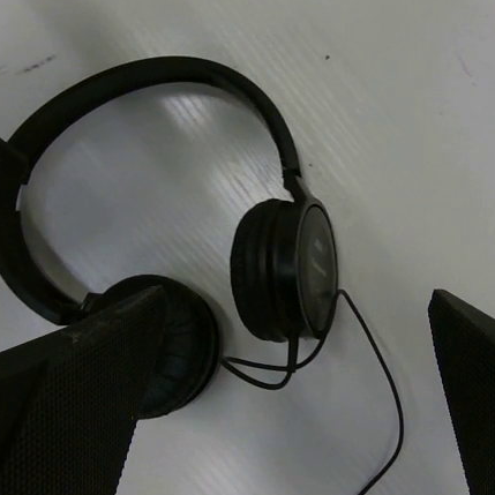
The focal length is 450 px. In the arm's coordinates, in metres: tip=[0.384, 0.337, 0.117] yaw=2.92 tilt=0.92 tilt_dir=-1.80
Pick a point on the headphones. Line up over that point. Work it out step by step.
Headphones: at (284, 253)
Going straight down, the gripper lands at: (298, 291)
Offset right in the picture ≈ -0.005 m
Offset up in the picture ≈ 0.015 m
Picture right, in the arm's axes = (cos(yaw), sin(yaw)) = (cos(2.92), sin(2.92)) = (-0.976, 0.220)
Picture up, in the arm's axes = (-sin(yaw), cos(yaw)) = (-0.220, -0.976)
Move = offset right * picture right + offset up * picture up = -0.005 * (-0.976, 0.220) + 0.015 * (-0.220, -0.976) = (0.002, -0.016) m
Target = tip + move = (0.384, 0.337) + (0.002, -0.016) = (0.386, 0.321) m
Distance to move = sqrt(0.002^2 + (-0.016)^2) = 0.016 m
Lined up before the move (within 0.02 m)? 0.016 < 0.02, so yes
